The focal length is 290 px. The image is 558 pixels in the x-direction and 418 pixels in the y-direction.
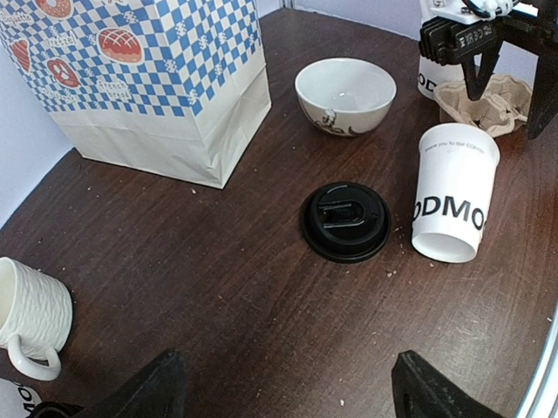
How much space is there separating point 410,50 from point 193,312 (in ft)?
1.802

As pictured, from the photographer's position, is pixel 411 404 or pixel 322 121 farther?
pixel 322 121

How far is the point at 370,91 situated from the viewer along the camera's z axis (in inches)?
13.19

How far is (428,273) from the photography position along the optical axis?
0.252 meters

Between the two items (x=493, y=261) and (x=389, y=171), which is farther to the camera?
(x=389, y=171)

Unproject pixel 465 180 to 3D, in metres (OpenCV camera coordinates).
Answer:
(0.150, -0.031, 0.214)

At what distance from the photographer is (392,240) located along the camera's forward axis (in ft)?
0.896

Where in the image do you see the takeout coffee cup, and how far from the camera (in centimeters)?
[453, 196], 21.5 centimeters

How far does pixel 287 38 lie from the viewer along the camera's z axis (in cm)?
50.8

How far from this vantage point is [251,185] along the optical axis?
0.324 metres

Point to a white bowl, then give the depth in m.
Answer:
(345,94), 0.355 m

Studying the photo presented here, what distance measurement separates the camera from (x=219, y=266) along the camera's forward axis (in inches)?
10.94

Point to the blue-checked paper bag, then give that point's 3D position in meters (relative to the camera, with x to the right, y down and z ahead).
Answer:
(148, 78), at (-0.118, -0.118, 0.212)

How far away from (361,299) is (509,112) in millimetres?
330

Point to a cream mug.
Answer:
(30, 313)

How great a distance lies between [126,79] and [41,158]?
0.343 metres

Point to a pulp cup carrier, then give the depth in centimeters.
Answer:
[488,100], 31.3 centimeters

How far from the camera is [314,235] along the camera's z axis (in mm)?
271

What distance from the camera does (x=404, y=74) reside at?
0.415 meters

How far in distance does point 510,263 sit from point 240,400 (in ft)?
0.965

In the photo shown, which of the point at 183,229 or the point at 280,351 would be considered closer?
the point at 280,351

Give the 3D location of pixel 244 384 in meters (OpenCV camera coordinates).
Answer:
(-0.036, 0.141, 0.219)
